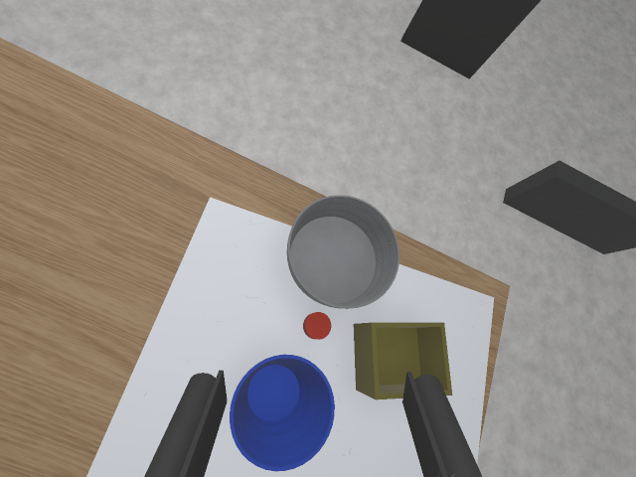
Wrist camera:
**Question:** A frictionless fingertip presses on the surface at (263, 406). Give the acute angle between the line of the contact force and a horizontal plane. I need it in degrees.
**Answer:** 90 deg.

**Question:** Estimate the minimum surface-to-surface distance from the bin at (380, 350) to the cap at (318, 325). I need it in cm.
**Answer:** 3.2 centimeters.

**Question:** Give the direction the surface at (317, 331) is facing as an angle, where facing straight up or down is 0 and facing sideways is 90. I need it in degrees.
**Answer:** 0 deg.

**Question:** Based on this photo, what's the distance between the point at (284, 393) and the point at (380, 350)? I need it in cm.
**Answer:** 12.4 centimeters.

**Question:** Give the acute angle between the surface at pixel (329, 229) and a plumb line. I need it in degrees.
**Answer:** 90 deg.

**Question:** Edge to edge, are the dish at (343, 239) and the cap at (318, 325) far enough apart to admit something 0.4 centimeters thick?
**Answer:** Yep.

